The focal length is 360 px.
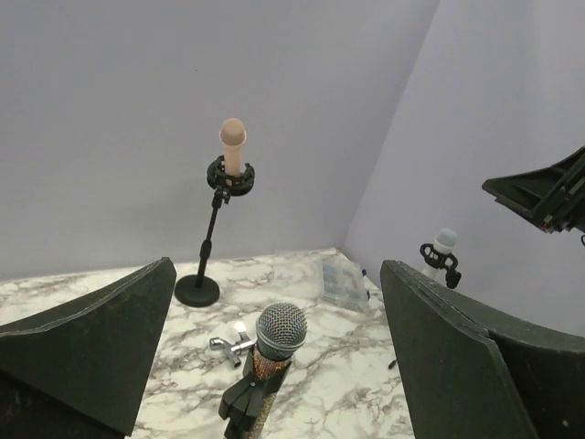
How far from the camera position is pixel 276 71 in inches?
32.99

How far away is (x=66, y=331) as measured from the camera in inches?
3.10

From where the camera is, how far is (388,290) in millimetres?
139

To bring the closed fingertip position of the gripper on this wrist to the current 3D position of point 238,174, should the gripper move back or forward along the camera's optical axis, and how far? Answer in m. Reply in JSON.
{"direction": "forward", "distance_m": 0.631}

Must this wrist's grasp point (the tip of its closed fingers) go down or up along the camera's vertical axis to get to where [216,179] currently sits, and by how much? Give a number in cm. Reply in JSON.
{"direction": "up", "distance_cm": 11.5}

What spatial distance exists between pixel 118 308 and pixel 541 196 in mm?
508

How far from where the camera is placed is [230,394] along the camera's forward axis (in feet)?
1.06

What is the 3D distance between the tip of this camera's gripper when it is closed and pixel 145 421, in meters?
0.58

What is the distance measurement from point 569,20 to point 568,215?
1.815 ft

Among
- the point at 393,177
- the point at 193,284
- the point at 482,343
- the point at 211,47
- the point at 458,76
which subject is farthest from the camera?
the point at 393,177

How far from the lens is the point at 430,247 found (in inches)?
35.19

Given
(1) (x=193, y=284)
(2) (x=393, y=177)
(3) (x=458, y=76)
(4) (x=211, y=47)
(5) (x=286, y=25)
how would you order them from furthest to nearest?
(2) (x=393, y=177) → (3) (x=458, y=76) → (1) (x=193, y=284) → (5) (x=286, y=25) → (4) (x=211, y=47)

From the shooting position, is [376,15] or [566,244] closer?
[566,244]

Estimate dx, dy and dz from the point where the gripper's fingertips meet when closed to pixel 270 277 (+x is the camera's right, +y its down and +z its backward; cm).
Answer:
(-6.5, 13.5, -87.8)

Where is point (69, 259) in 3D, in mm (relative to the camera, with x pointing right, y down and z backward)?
(-514, 81, -811)

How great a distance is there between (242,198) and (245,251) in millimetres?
183

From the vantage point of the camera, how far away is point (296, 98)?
903 mm

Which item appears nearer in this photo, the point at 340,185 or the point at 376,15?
the point at 376,15

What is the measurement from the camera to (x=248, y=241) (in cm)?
107.2

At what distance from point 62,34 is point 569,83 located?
3.233 feet

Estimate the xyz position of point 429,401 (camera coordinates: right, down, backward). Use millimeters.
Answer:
(37, 49, -99)

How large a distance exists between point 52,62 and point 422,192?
924 millimetres

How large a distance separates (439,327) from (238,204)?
913 mm

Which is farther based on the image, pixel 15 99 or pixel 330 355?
pixel 330 355

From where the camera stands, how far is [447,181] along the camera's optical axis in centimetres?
98.5

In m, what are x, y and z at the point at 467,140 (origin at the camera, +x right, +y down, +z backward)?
(0.453, -0.219, -0.933)

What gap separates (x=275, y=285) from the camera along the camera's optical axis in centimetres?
100.4
